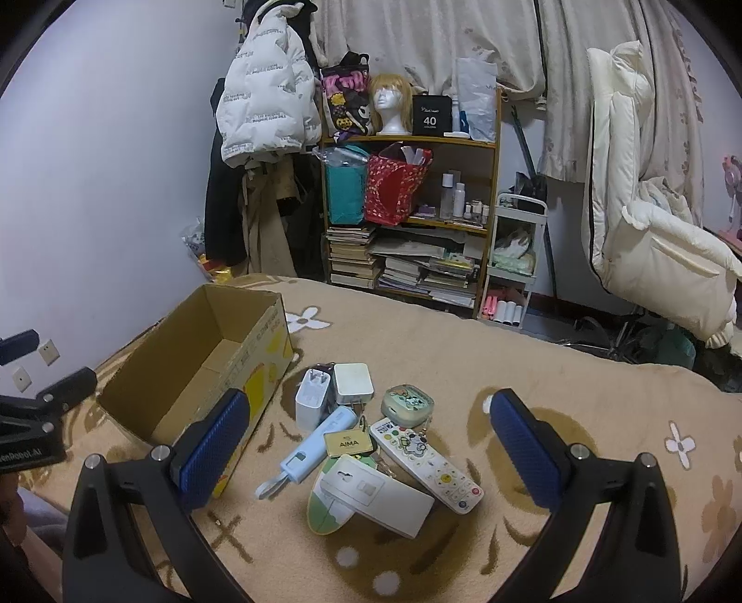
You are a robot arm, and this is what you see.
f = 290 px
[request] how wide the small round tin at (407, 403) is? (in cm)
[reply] 6.1 cm
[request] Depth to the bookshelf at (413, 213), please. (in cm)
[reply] 109.1 cm
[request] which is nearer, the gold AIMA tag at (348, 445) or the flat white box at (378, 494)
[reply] the flat white box
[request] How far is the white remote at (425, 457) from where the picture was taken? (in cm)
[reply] 26.9 cm
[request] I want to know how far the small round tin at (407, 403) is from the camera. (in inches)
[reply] 12.2 in
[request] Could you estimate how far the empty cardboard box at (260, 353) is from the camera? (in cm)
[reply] 30.9 cm
